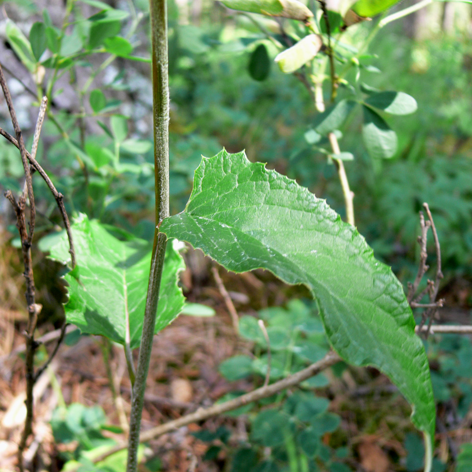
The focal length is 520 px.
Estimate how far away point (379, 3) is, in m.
0.196
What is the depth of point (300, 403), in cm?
31.7
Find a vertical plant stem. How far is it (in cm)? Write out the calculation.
Position in the image: (336, 162)
Edge pixels: (315, 82), (353, 225)
Apparent span = sqrt((353 - 315)^2 + (225 - 82)^2) = 148 px
Actual span: about 7.5 cm
Depth = focal length * actual span / apparent span = 520 * 7.5 / 148 = 26.4 cm
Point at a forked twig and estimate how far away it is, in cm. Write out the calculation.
Position in the image: (230, 403)
Edge pixels: (71, 470), (339, 358)
Apparent span = sqrt((339 - 71)^2 + (470 - 358)^2) = 290 px
Actual span: about 15.1 cm
Depth = focal length * actual span / apparent span = 520 * 15.1 / 290 = 27.1 cm
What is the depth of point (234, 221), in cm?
18.6
